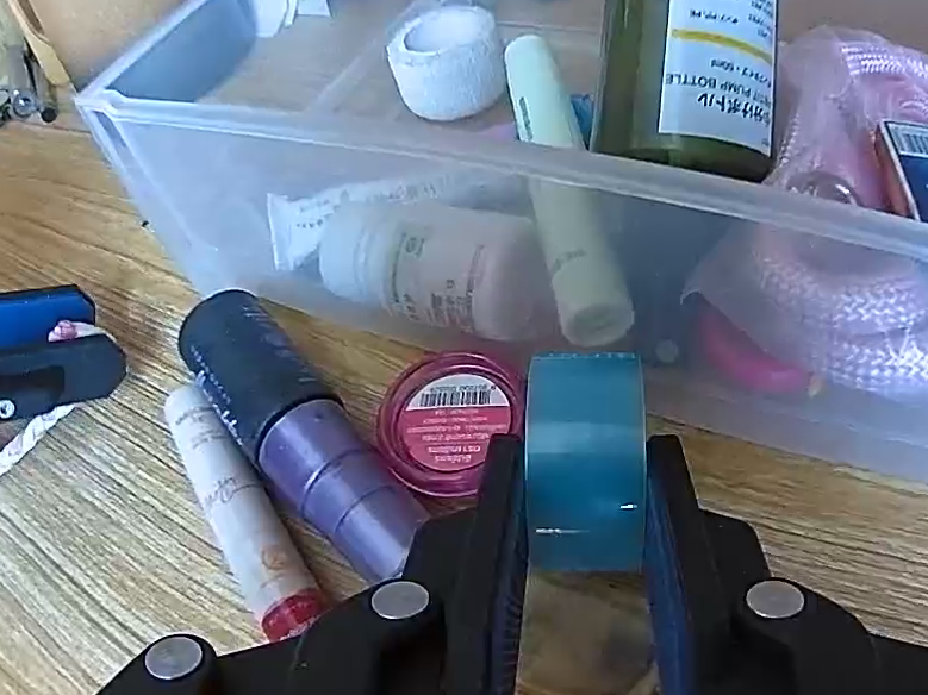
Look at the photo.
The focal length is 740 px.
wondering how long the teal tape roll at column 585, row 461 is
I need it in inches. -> 1.5
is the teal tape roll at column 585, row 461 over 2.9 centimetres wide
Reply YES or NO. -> NO
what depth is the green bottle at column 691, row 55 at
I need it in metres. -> 0.146
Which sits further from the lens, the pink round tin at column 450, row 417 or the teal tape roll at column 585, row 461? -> pink round tin
